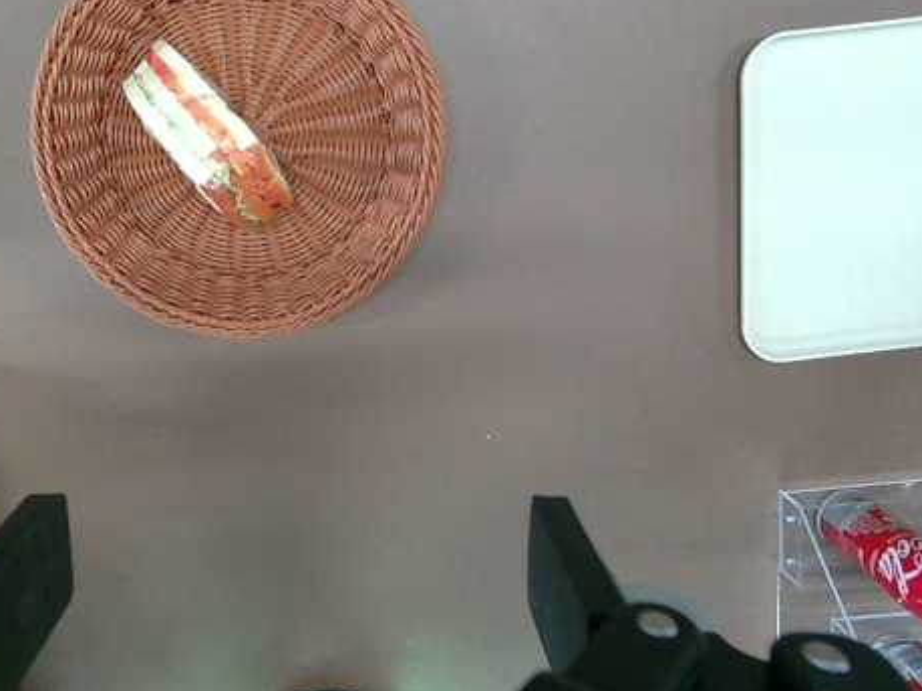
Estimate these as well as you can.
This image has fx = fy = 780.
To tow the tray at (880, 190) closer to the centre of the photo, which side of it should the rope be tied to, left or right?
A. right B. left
B
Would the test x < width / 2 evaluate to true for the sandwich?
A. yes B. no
A
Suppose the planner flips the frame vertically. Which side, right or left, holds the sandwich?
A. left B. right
A
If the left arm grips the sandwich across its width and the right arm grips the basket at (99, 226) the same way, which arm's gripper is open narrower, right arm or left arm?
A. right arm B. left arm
B
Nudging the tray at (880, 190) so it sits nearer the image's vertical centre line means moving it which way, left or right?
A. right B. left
B
